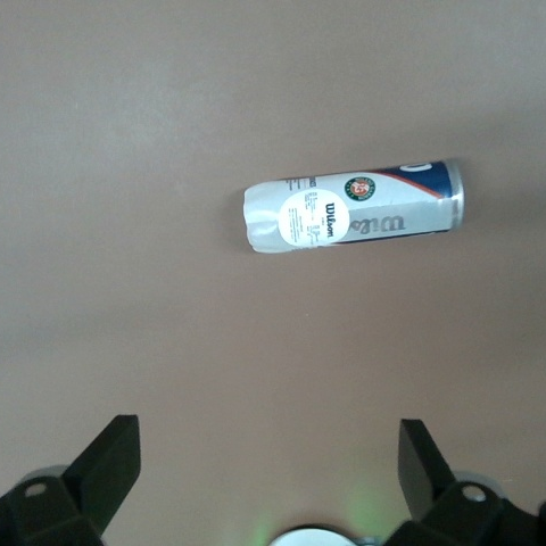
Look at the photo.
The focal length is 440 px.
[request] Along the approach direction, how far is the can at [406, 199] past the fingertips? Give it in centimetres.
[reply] 27.6cm
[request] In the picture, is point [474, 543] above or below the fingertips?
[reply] Below
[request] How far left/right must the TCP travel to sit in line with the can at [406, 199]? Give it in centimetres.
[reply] Right 11.5cm
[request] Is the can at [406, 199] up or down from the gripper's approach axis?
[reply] Up
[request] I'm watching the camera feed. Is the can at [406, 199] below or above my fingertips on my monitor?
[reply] Above
